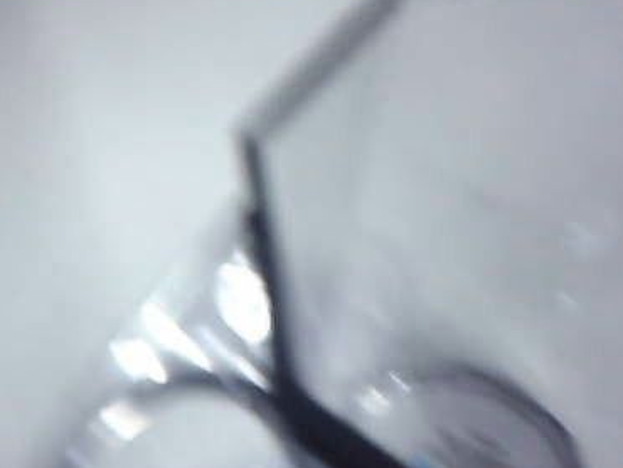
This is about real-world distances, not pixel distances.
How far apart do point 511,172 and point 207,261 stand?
0.286 ft

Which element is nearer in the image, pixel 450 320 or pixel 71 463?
pixel 71 463

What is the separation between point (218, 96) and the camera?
0.23m

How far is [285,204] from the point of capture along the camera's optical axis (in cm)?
20.9

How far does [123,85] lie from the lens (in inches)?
9.23

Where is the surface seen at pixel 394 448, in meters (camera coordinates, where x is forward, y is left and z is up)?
(0.171, -0.018, -0.048)

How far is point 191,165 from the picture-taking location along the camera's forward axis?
217mm

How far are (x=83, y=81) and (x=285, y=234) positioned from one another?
86mm

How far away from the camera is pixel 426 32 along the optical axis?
9.77 inches

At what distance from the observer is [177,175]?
0.21 metres

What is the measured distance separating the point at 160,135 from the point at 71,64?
0.142 ft

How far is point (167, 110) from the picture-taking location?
22.9 cm

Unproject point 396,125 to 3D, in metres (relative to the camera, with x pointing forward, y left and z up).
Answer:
(0.226, -0.025, 0.032)

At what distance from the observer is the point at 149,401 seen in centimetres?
17.6

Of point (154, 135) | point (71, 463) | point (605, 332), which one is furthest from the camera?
point (154, 135)

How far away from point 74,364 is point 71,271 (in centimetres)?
2.7

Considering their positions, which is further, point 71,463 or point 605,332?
point 605,332
